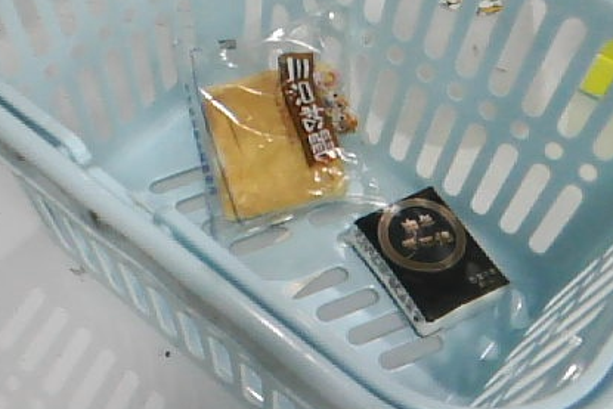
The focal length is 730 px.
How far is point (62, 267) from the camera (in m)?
0.428
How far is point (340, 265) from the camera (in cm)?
42.4
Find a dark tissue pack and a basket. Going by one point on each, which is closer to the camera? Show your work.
Dark tissue pack: pixel (442, 278), depth: about 39.0 cm
Basket: pixel (556, 105), depth: about 33.9 cm
Depths: 33.9 < 39.0
Answer: basket
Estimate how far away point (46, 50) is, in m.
0.367
